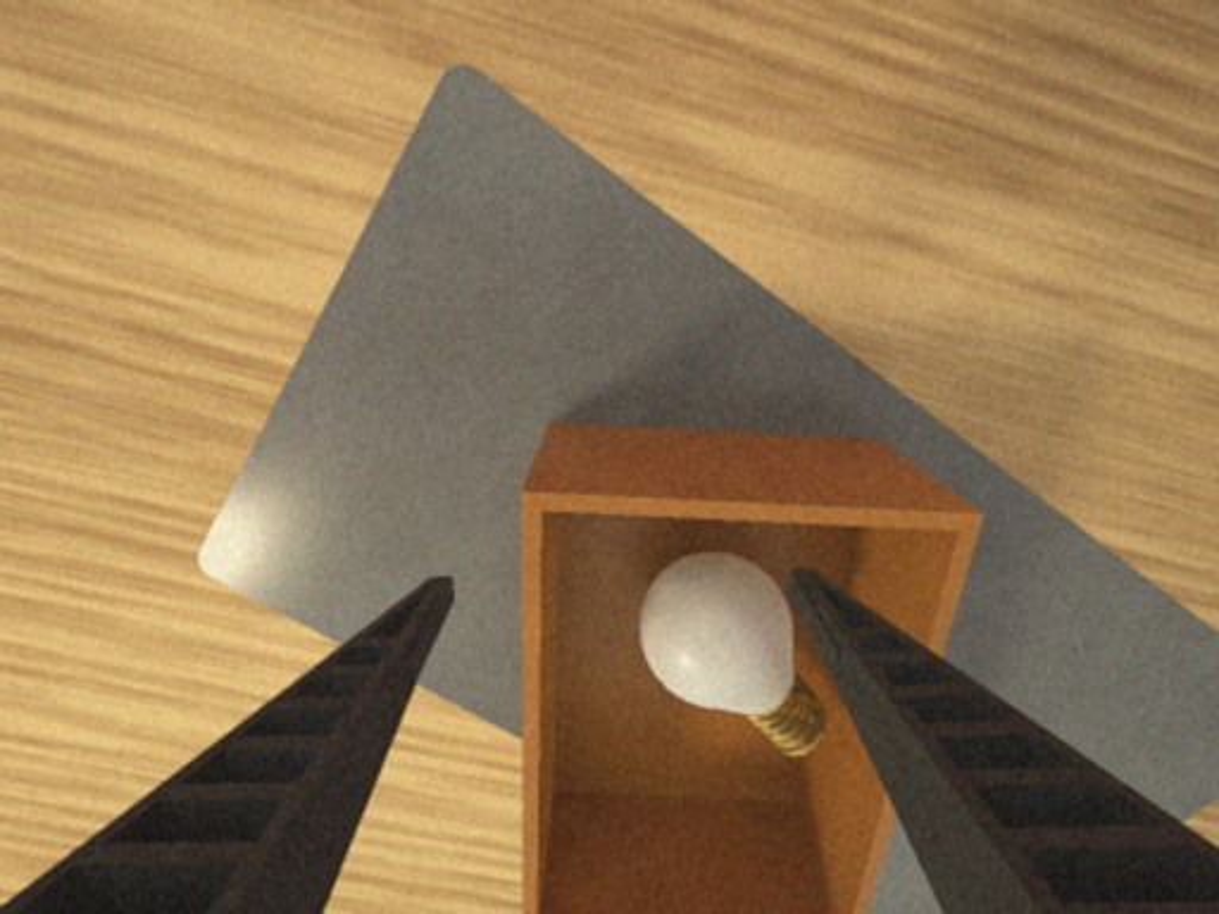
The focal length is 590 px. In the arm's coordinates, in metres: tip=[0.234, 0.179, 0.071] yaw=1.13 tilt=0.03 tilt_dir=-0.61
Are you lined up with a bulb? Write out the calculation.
Bulb: at (729, 646)
Going straight down, the gripper lands at: (618, 449)
Offset right in the image ≈ 0.035 m
Offset up in the image ≈ -0.050 m
Image right, in the arm's axes = (cos(yaw), sin(yaw)) = (cos(1.13), sin(1.13)) = (0.427, 0.904)
Image up, in the arm's axes = (-sin(yaw), cos(yaw)) = (-0.904, 0.427)
Move = offset right · image right + offset up · image up = 0.035 · (0.427, 0.904) + (-0.050) · (-0.904, 0.427) = (0.060, 0.010) m
Goal = tip + move = (0.234, 0.179) + (0.060, 0.010) = (0.294, 0.189) m
Length of the move = √(0.060² + 0.010²) = 0.061 m
Lined up (within 0.02 m)? 0.061 ≥ 0.02, so no
